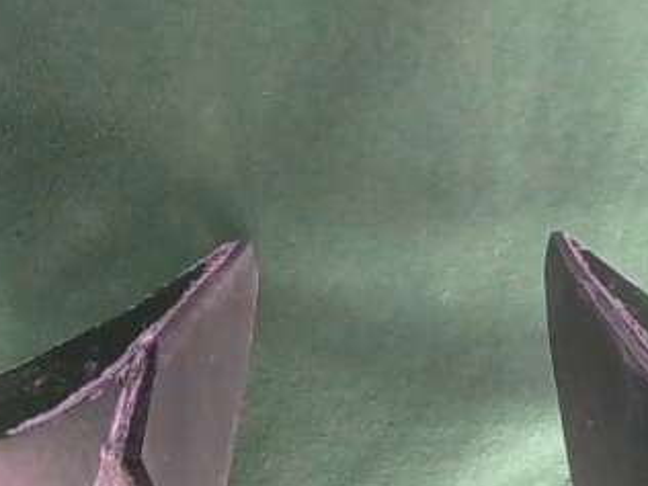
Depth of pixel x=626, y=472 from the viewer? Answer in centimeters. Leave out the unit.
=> 9.3
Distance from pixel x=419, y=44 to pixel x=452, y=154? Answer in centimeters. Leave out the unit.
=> 2.6
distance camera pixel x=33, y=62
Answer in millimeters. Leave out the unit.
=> 139
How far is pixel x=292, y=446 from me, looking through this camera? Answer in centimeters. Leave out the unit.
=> 18.9
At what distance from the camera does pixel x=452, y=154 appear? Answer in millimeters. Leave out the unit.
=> 168
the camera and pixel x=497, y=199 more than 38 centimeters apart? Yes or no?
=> no
